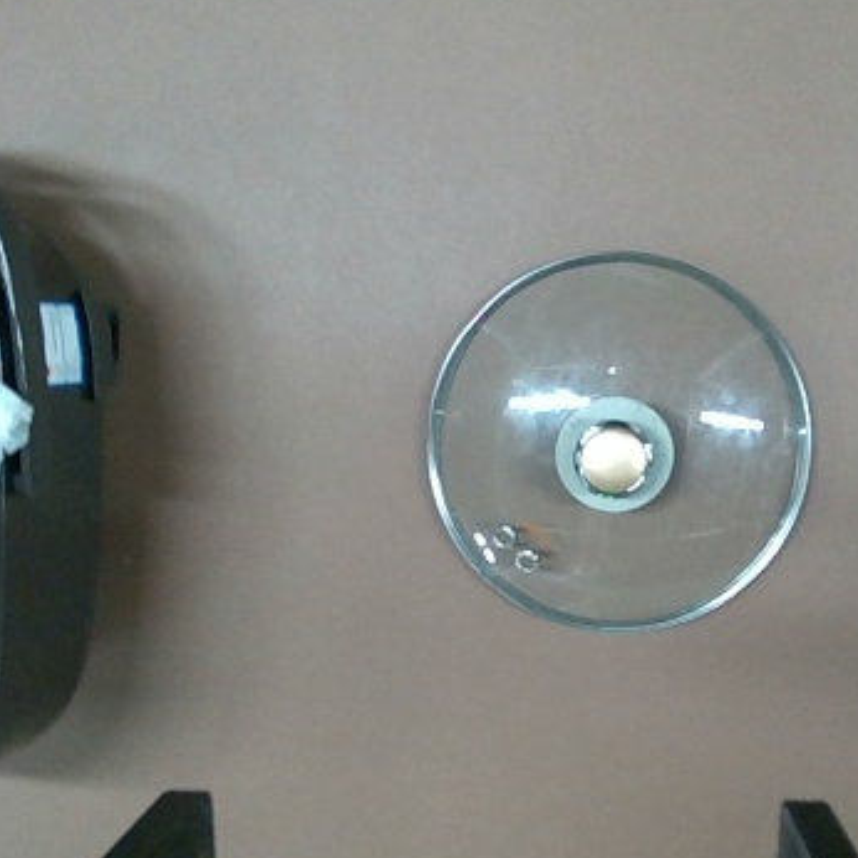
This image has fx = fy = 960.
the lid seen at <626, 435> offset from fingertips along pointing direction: 40 cm
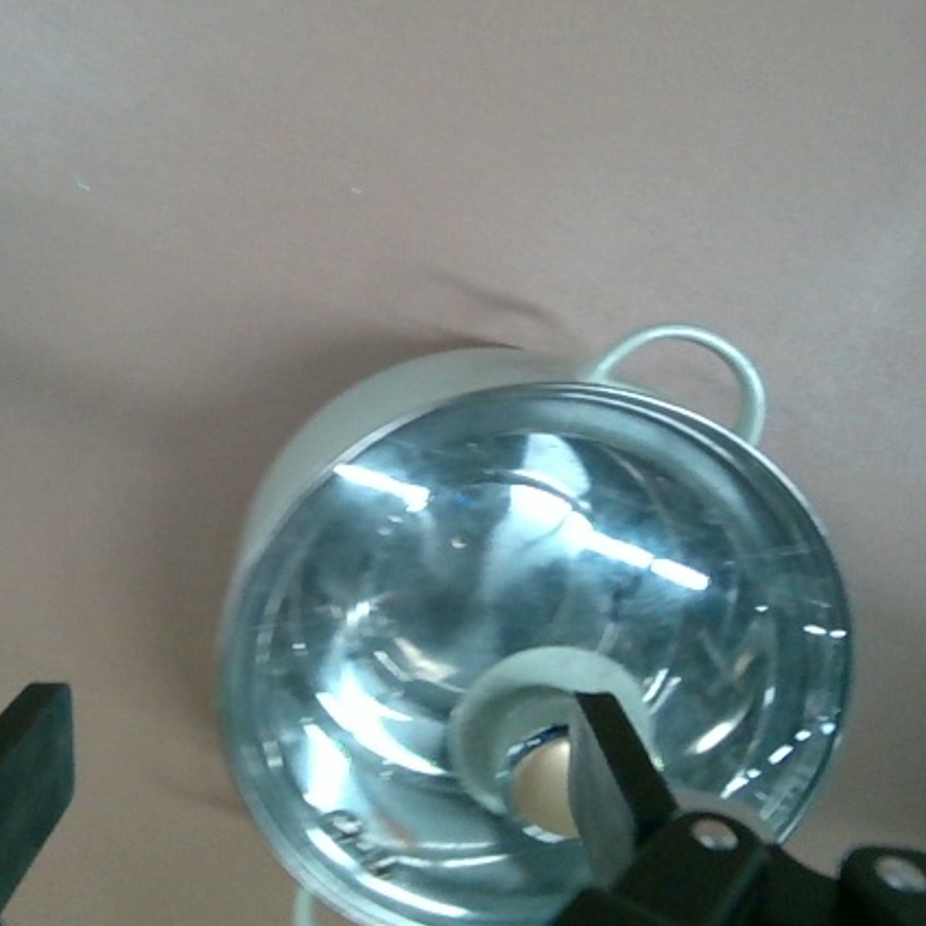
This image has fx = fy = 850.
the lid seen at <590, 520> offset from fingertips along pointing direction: 23 cm
